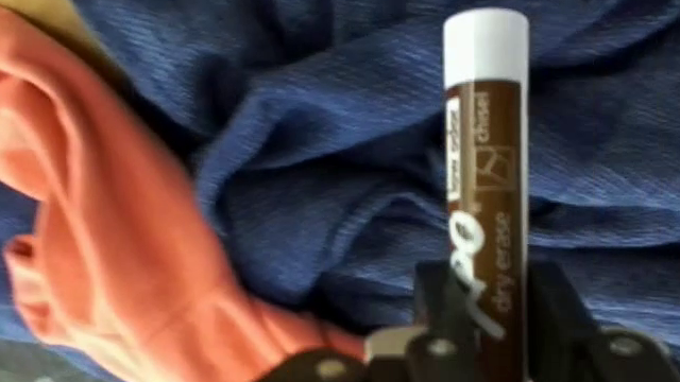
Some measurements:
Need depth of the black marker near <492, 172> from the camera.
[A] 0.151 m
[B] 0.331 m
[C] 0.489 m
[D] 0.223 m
A
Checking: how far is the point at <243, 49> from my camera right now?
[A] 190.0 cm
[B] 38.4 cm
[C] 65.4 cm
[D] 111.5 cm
B
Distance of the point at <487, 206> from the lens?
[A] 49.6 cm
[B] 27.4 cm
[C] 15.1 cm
C
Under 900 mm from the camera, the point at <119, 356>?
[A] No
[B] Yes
B
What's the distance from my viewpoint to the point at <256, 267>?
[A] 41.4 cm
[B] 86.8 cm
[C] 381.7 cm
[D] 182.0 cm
A
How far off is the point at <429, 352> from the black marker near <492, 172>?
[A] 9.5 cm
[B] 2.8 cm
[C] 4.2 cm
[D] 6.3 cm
C
